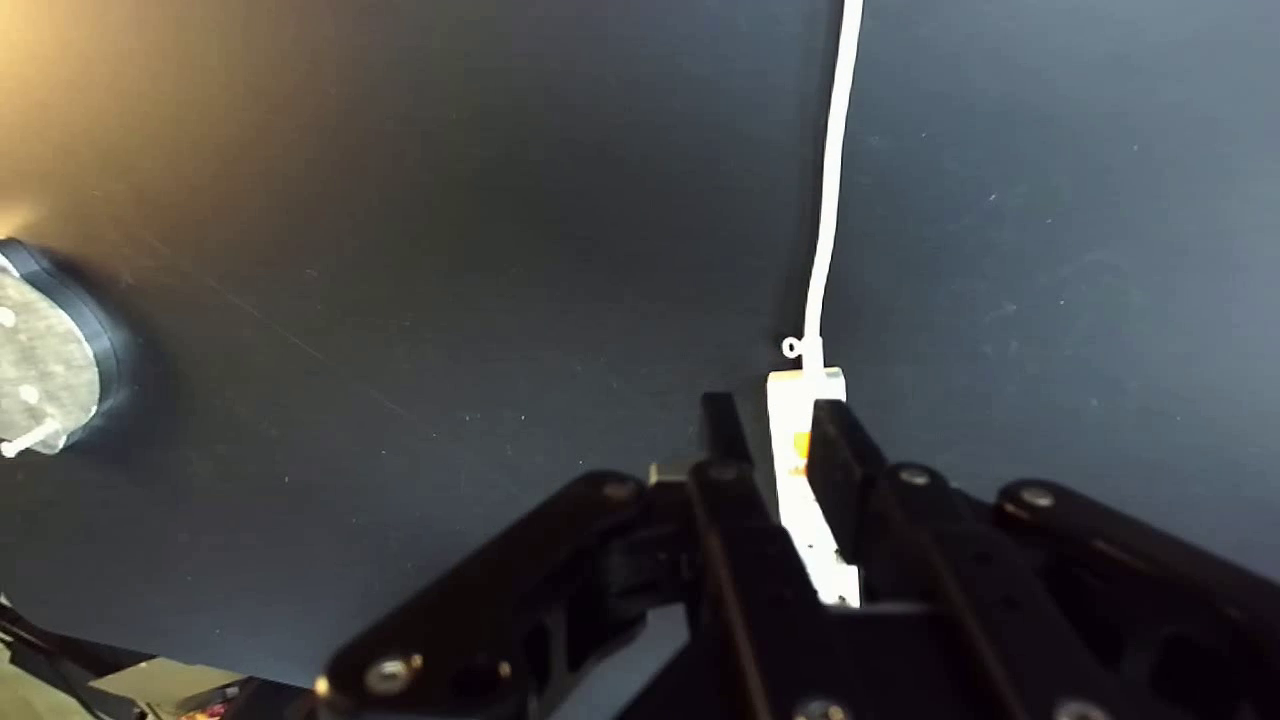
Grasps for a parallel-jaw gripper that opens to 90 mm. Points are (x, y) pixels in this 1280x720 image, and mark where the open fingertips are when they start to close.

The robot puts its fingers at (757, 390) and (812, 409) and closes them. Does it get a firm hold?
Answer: Yes

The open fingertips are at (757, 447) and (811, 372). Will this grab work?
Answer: No

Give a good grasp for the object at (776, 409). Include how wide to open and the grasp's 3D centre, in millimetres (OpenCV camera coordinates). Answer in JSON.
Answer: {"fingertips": [[736, 397], [834, 412]], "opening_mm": 68, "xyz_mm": [98, 28, 513]}

